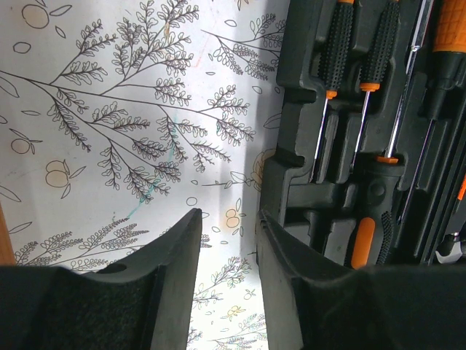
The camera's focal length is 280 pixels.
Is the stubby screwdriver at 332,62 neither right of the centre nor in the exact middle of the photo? no
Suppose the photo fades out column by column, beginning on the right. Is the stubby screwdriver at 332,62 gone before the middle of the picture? yes
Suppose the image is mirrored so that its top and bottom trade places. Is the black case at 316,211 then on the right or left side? right
